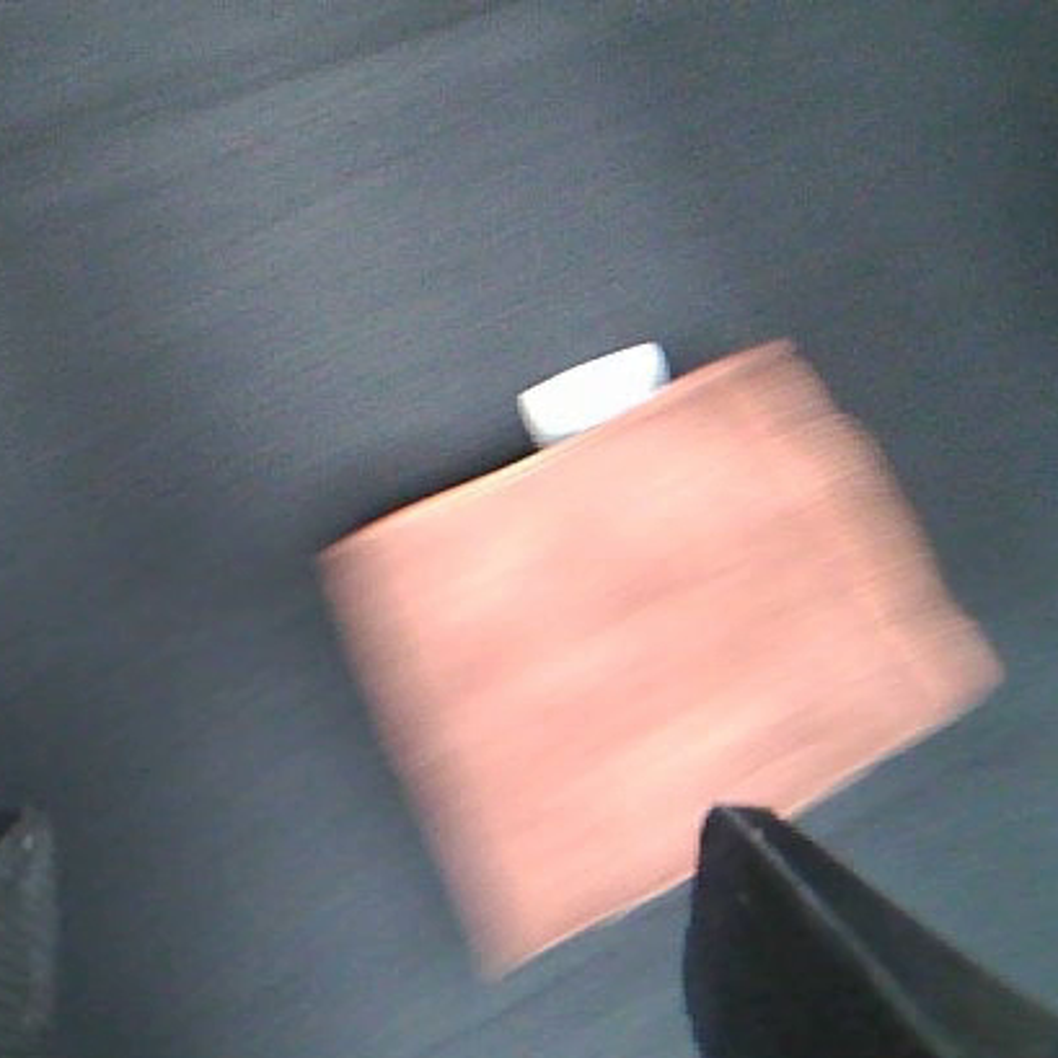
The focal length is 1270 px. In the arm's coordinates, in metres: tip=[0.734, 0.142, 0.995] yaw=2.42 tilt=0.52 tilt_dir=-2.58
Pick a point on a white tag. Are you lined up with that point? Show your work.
White tag: pixel (604, 386)
Where the gripper would land: (207, 790)
Offset right in the image ≈ 0.126 m
Offset up in the image ≈ 0.132 m
Image right, in the arm's axes = (cos(yaw), sin(yaw)) = (cos(2.42), sin(2.42)) = (-0.751, 0.661)
Image up, in the arm's axes = (-sin(yaw), cos(yaw)) = (-0.661, -0.751)
Move = offset right × image right + offset up × image up = 0.126 × (-0.751, 0.661) + 0.132 × (-0.661, -0.751) = (-0.182, -0.016) m
New position = tip + move = (0.734, 0.142) + (-0.182, -0.016) = (0.552, 0.126) m
Distance to move = √((-0.182)² + (-0.016)²) = 0.183 m
Lined up (within 0.02 m)? 0.183 ≥ 0.02, so no
